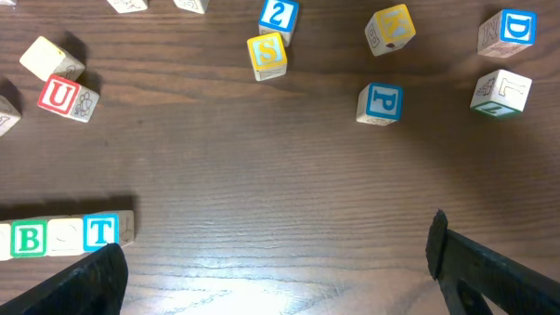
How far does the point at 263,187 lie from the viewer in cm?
28.3

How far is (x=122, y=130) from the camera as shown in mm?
282

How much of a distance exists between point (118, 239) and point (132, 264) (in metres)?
0.04

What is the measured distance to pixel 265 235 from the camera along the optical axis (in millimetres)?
280

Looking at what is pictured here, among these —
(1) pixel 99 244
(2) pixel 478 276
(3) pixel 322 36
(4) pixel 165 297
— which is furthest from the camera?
(3) pixel 322 36

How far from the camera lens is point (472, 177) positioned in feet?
0.95

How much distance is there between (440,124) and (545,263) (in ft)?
0.52

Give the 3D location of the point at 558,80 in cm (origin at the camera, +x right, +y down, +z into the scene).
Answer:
(27.2, -7.6, 29.9)

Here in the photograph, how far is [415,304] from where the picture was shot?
280 mm

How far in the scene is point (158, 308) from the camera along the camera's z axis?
0.894 feet

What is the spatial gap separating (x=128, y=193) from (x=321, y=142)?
7.40 inches

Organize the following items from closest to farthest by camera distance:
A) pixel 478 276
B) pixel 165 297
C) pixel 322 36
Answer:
pixel 478 276 → pixel 165 297 → pixel 322 36

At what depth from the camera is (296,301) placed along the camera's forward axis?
27.7cm

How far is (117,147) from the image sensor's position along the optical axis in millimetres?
281

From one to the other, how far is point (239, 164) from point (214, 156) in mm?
24

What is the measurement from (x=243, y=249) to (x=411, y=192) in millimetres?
166

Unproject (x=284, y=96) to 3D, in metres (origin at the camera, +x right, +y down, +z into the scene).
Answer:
(0.004, -0.059, 0.289)

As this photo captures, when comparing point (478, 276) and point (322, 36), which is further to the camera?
point (322, 36)

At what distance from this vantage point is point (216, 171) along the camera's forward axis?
28.2cm

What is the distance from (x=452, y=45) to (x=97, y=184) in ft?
1.21

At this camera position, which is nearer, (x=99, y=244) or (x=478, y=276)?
(x=478, y=276)

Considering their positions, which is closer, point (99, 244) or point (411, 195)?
point (99, 244)

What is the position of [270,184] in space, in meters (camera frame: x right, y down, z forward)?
(-0.009, 0.025, 0.283)
